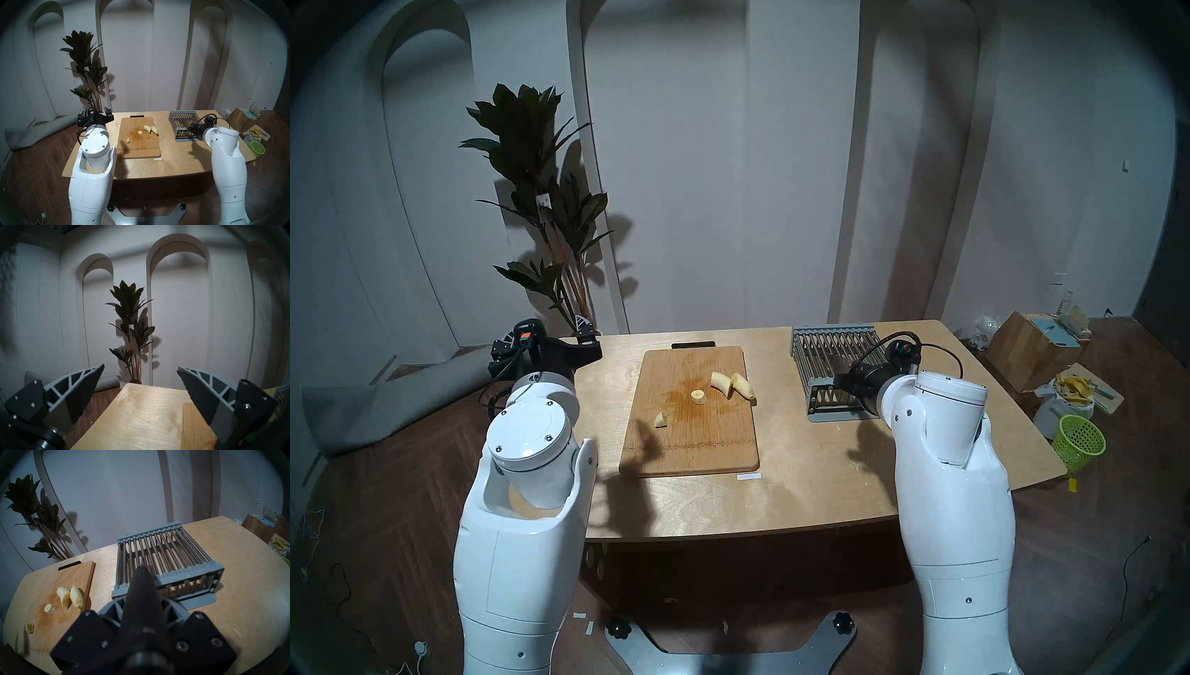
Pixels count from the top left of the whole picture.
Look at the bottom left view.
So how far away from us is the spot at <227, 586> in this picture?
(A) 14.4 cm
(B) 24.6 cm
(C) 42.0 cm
B
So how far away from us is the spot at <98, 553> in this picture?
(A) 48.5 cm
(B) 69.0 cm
A
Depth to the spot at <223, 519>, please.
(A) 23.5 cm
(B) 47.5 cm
B
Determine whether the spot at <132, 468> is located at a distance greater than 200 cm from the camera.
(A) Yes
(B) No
B
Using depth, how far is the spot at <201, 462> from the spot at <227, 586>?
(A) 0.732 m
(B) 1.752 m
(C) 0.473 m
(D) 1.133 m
B
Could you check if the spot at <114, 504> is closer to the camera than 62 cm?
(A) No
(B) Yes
A
